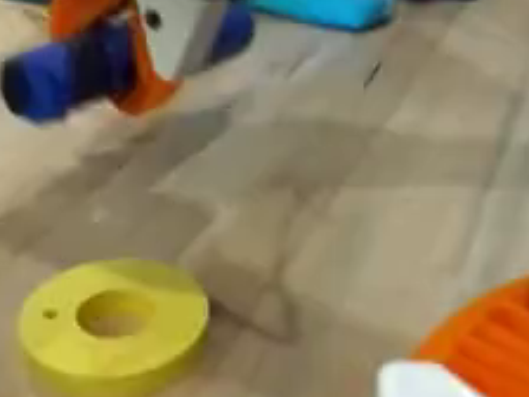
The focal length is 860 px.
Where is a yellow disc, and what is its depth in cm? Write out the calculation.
Location: (116, 313)
Endpoints: (20, 330), (201, 330)
Apparent size = 201 − 20 = 181 px
Actual size ≈ 8.4 cm
Distance = focal length × actual size / apparent size = 860 × 8.4 / 181 = 39.9 cm
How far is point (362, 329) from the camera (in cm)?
43.8
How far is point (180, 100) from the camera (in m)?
0.639
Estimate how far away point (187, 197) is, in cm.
53.0
